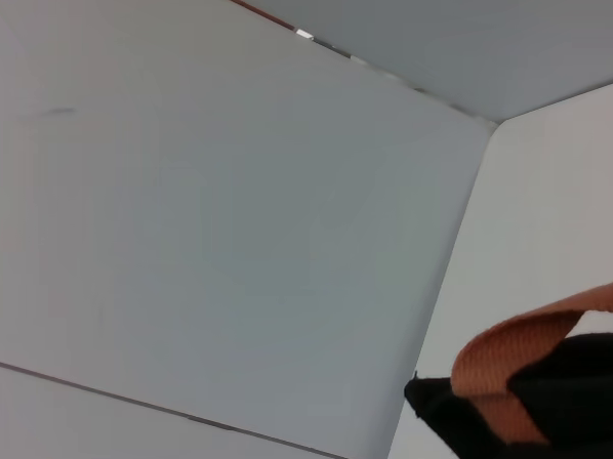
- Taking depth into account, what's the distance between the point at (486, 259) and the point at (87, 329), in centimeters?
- It comes to 39.8 cm.
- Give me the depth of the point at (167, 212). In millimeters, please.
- 625 mm from the camera.
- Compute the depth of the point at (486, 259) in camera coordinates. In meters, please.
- Roughly 0.627 m from the viewpoint.
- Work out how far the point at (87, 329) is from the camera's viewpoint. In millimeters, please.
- It's roughly 603 mm from the lens.
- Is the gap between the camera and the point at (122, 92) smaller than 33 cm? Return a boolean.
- False
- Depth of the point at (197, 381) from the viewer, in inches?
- Depth: 24.9 in.
